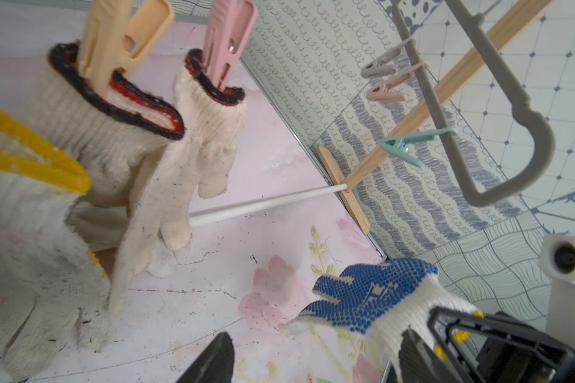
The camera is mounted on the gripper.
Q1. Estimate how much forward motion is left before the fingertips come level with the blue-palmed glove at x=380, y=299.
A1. Still 8.5 centimetres.

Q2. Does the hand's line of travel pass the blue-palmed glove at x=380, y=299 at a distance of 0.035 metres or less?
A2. No.

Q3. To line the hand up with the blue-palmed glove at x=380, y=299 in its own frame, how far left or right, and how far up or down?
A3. It's 5.1 centimetres right and 6.7 centimetres down in the gripper's frame.

